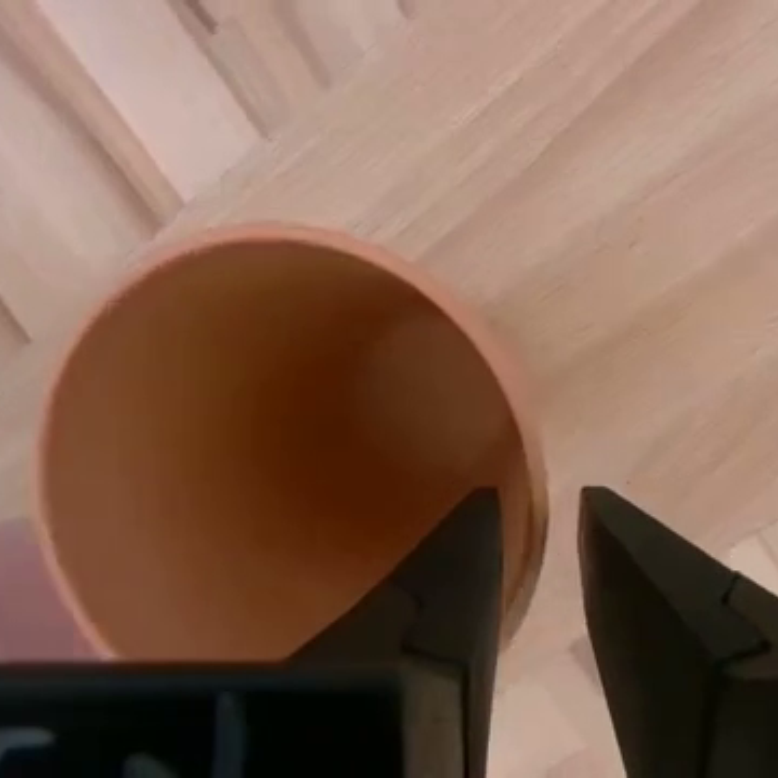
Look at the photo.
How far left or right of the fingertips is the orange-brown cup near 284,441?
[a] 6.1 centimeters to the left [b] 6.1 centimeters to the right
[a]
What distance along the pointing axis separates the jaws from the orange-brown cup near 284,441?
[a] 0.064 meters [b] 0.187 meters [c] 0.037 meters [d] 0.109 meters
[a]
